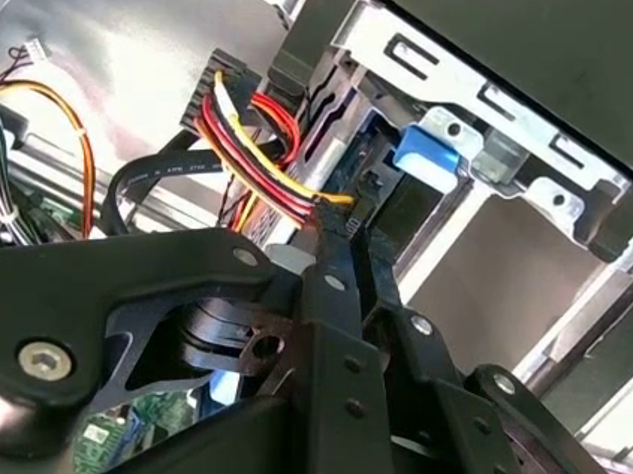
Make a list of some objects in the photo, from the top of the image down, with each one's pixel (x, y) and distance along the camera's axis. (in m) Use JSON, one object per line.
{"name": "orange wire", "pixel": [262, 102], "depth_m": 0.184}
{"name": "blue plastic latch", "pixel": [419, 156], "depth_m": 0.146}
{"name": "green circuit board", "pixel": [171, 411], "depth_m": 0.359}

